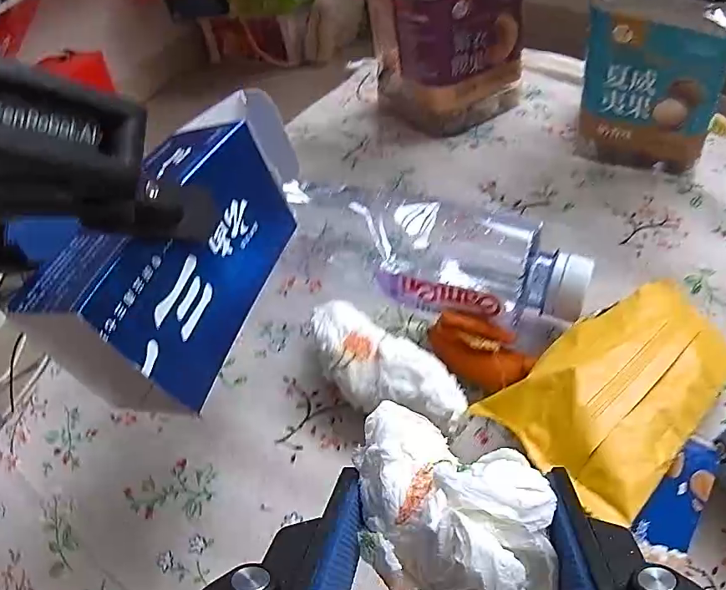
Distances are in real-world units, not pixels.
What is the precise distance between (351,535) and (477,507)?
1.06 inches

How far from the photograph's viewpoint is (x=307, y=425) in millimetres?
235

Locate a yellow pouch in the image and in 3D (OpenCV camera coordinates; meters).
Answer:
(616, 379), at (0.096, 0.031, 0.177)

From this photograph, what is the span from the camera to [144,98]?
123.3 centimetres

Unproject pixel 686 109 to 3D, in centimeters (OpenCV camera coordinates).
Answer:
(20.1, -12.8, 27.1)

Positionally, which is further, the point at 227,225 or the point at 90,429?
the point at 90,429

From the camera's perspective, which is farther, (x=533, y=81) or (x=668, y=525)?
(x=533, y=81)

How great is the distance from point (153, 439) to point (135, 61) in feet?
4.12

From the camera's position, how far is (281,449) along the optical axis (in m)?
0.23

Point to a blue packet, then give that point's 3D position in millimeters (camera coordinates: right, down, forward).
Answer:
(675, 505), at (115, 78, 155)

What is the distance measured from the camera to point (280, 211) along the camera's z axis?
205 millimetres

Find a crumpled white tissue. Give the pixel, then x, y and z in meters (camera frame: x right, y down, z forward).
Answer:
(466, 521), at (0.020, 0.045, 0.094)

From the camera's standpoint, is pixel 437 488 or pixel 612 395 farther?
pixel 612 395

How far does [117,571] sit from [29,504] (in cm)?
7.9

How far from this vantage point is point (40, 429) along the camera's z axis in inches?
10.26

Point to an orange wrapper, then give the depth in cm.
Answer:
(483, 346), 22.4 cm

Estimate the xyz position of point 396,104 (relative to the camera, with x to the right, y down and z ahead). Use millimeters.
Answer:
(22, -151, 390)

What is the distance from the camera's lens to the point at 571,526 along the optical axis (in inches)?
3.32

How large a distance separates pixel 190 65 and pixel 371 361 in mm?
1376

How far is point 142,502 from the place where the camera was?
222mm

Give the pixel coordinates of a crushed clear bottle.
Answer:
[458, 254]

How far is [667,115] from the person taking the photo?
28.0cm
